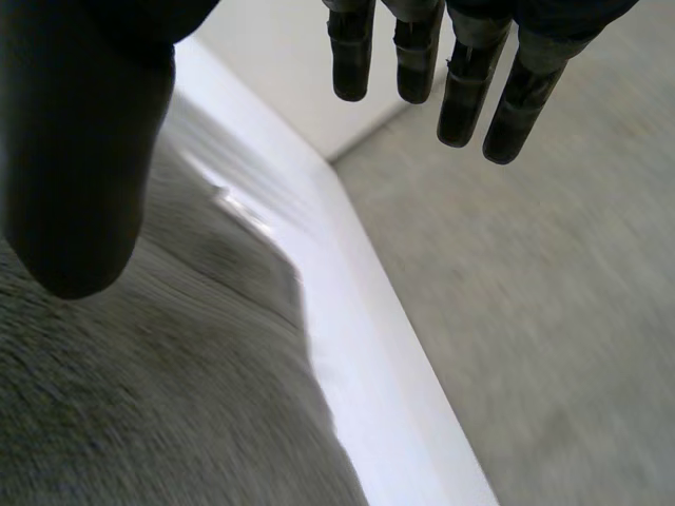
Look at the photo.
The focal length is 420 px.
Q: camera to pixel (x=314, y=100) distance pls
Round it. Spell it out.
A: Seventy-three centimetres
Q: What distance is pixel (x=397, y=312) from the camera at? Round it. Spell it out.
A: Sixty-one centimetres
Q: How far away from the viewer does pixel (x=390, y=136) sit? Round it. Spell it out.
A: Eighty-one centimetres
Q: Which is farther from the spot the photo was taken from, pixel (x=259, y=97) or pixel (x=498, y=443)?
A: Pixel (x=259, y=97)
Q: the depth at pixel (x=476, y=275)? Round it. Spell it out.
A: Sixty-two centimetres
Q: Estimate the distance between the camera and pixel (x=610, y=95). Round it. Spell it out.
A: Sixty-one centimetres
